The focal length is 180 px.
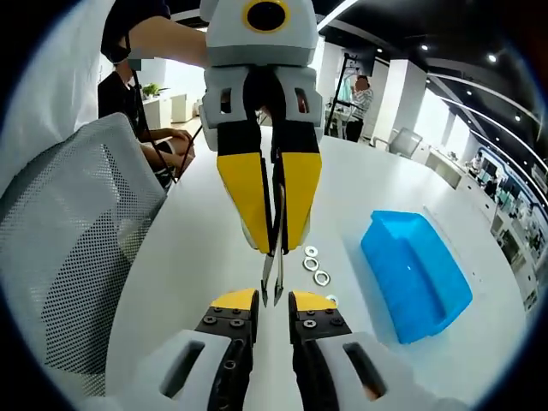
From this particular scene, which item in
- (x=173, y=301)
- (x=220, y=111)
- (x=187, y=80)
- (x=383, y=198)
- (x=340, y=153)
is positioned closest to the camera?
(x=220, y=111)

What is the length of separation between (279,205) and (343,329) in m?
0.067

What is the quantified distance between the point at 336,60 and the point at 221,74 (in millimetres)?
4590

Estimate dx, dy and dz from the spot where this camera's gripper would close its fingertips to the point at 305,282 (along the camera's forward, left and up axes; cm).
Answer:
(4.9, -2.7, -1.4)

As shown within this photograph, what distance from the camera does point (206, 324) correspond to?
0.206ft

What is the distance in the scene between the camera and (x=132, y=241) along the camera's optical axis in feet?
0.590

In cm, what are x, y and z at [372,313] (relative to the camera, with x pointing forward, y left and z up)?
(14.8, -10.2, -11.0)

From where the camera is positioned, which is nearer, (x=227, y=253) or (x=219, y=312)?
(x=219, y=312)

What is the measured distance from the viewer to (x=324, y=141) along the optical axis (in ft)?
1.974

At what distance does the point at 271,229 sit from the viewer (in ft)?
0.284

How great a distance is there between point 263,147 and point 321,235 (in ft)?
1.010

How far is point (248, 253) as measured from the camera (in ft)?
0.639

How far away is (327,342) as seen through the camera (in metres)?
0.051

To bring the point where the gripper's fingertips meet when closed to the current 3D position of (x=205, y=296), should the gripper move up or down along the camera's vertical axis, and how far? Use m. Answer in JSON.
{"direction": "down", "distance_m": 0.019}

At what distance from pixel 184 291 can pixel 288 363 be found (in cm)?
11.3

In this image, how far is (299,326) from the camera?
68 mm

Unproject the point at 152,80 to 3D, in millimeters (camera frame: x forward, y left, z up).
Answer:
(2606, 2782, 2933)

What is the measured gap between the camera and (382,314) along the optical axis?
0.481 feet

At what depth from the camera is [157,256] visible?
0.165 meters

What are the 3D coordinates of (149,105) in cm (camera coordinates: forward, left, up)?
(217.4, 216.7, 179.3)

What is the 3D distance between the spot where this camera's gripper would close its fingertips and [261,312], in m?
0.038

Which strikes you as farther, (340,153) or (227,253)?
(340,153)

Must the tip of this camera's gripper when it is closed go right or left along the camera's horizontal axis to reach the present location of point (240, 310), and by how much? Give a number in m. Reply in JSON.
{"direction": "left", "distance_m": 0.021}

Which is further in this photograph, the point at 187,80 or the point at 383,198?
the point at 187,80

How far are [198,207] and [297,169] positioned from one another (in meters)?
0.192

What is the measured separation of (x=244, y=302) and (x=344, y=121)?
95.22 inches

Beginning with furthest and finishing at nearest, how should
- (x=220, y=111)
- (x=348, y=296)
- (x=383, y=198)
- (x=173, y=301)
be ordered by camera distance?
(x=383, y=198)
(x=348, y=296)
(x=173, y=301)
(x=220, y=111)
